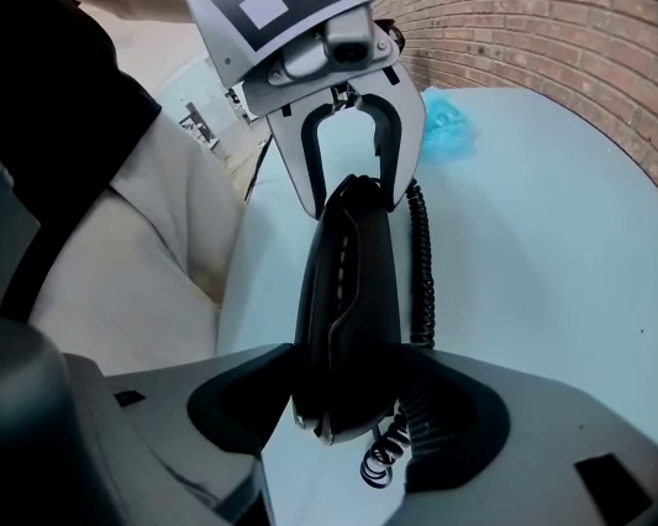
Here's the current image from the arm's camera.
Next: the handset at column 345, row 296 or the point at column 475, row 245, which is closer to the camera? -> the handset at column 345, row 296
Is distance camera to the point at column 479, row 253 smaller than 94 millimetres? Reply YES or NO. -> NO
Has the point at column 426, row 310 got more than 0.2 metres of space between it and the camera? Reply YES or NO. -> NO
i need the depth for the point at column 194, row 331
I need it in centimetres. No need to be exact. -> 17 centimetres
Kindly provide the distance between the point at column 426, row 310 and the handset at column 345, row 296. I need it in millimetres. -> 73 millimetres
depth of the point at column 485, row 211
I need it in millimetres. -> 141 millimetres
